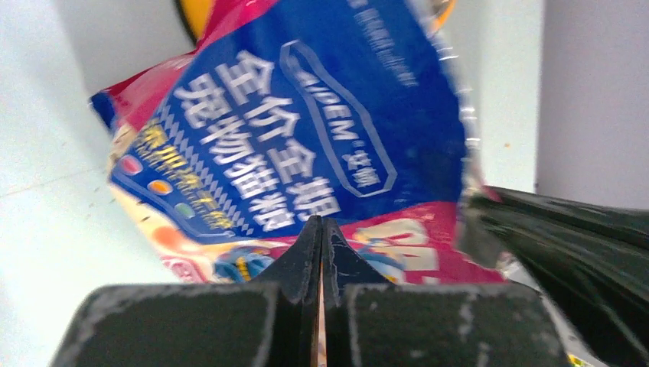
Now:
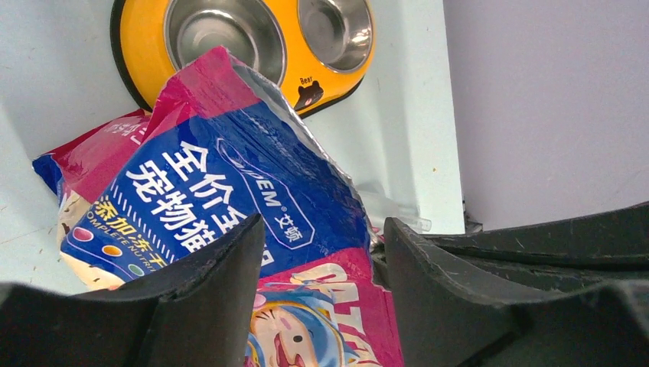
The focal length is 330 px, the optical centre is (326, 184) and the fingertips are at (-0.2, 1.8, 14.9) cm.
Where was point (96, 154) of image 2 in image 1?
[148, 87]
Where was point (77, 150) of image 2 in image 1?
[131, 86]
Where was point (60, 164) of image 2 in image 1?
[115, 100]
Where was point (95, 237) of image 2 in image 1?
[143, 169]
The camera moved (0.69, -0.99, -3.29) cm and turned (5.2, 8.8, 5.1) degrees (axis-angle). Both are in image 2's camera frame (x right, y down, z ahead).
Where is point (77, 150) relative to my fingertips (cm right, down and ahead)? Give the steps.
Same point in image 1: (131, 86)
Lens distortion: small
Without the rotation = (131, 86) rotated by (-5.2, -8.8, -5.1) degrees = (53, 130)
Disparity in x = 53 − 77 = -24 px
Pixels from centre = 53 − 326 = -273 px
Depth = (focal length × move right − pixels from centre × move ahead) ÷ disparity = (330 × 0.69 − (-273) × (-3.29)) ÷ (-24) = (227.7 − 898.17) ÷ (-24) = -670.47 ÷ (-24) = 27.9 cm
Right of the camera ≈ -21.4 cm
Down from the camera ≈ -2.9 cm
Offset = (right, down, depth) − fingertips = (-21.4, -2.9, 27.9) − (-0.2, 1.8, 14.9) = (-21.2, -4.7, 13.0) cm
Between the fingers? no
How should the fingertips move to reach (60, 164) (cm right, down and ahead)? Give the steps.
Same point in image 1: (115, 100)
Lens distortion: small
Without the rotation = (115, 100) rotated by (-5.2, -8.8, -5.1) degrees = (34, 146)
Disparity in x = 34 − 60 = -26 px
Pixels from centre = 34 − 326 = -292 px
Depth = (focal length × move right − pixels from centre × move ahead) ÷ disparity = (330 × 0.69 − (-292) × (-3.29)) ÷ (-26) = (227.7 − 960.68) ÷ (-26) = -732.98 ÷ (-26) = 28.2 cm
Right of the camera ≈ -23.1 cm
Down from the camera ≈ -1.8 cm
Offset = (right, down, depth) − fingertips = (-23.1, -1.8, 28.2) − (-0.2, 1.8, 14.9) = (-22.9, -3.6, 13.3) cm
Between the fingers? no
